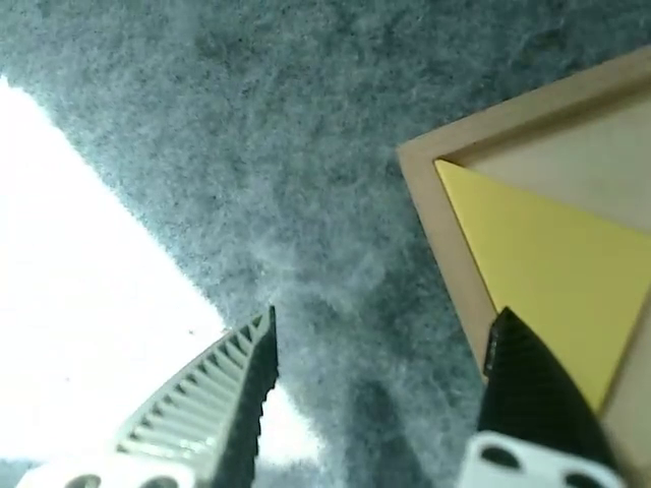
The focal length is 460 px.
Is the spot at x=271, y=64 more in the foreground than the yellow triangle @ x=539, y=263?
no
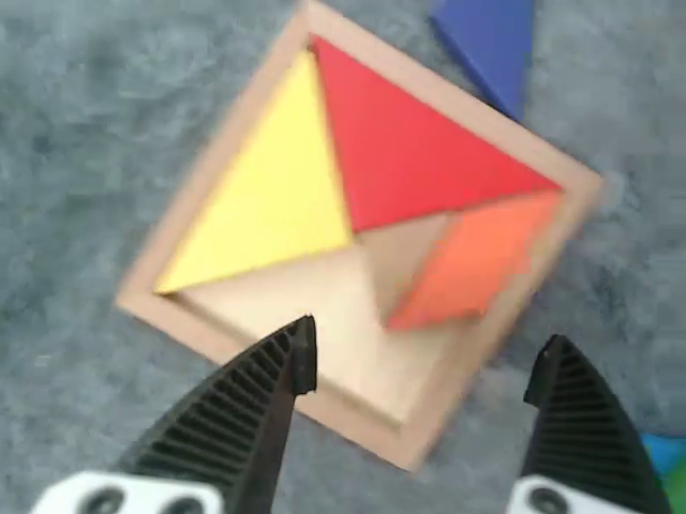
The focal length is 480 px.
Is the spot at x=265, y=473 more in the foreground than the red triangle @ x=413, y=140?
yes
